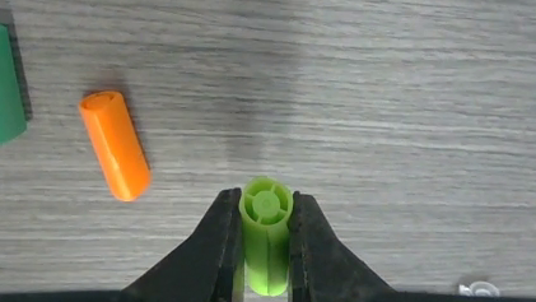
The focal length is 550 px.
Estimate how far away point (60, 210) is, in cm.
17.1
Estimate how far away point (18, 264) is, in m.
0.179
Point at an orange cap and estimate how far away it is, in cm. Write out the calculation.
Location: (105, 114)
Opposite edges: (97, 93), (135, 197)
Apparent size = √((135 - 97)² + (197 - 93)²) = 111 px
Actual size ≈ 3.2 cm
Depth = focal length · actual size / apparent size = 550 · 3.2 / 111 = 15.9 cm
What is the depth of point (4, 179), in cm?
16.3
